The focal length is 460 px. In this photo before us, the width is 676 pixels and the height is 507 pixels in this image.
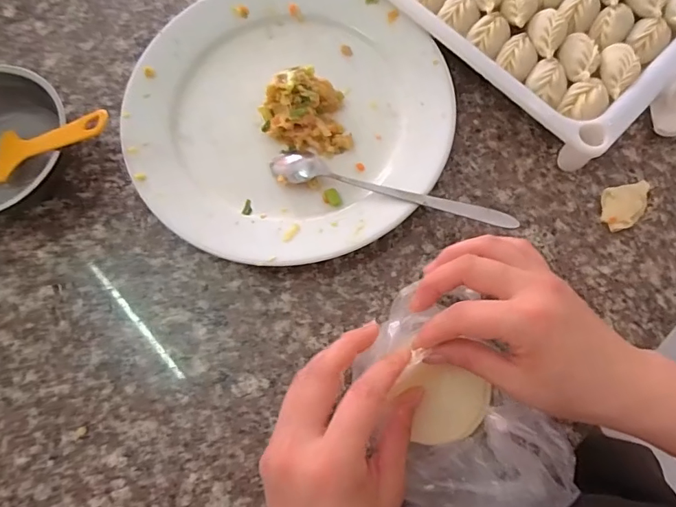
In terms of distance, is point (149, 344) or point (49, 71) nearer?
point (149, 344)

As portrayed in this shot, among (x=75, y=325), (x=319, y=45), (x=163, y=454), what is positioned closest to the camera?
(x=163, y=454)

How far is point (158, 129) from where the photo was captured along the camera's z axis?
36.5 cm

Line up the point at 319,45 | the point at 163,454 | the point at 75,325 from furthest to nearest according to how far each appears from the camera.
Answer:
1. the point at 319,45
2. the point at 75,325
3. the point at 163,454

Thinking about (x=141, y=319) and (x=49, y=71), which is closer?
(x=141, y=319)

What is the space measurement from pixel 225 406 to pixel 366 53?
0.292 meters

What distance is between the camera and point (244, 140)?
0.366 meters

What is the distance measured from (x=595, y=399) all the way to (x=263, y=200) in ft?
0.830

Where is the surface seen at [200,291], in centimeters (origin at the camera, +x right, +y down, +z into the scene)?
(-9.8, 2.8, 34.7)

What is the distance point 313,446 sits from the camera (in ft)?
0.727

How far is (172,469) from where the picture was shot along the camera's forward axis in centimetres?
31.4

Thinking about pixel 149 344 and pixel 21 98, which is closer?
pixel 149 344

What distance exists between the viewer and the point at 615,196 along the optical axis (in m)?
0.327

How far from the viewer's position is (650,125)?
0.346m

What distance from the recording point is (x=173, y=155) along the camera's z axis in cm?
36.0

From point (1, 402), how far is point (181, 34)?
30.1cm

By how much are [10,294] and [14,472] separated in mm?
122

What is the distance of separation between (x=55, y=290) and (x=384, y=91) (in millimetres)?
289

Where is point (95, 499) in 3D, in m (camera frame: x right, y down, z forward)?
(-0.154, 0.158, 0.314)

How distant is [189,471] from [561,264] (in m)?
0.295

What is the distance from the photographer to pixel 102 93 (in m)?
0.403

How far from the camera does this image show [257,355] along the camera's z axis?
33.2 centimetres

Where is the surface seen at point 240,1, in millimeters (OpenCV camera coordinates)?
(-80, -211, 390)
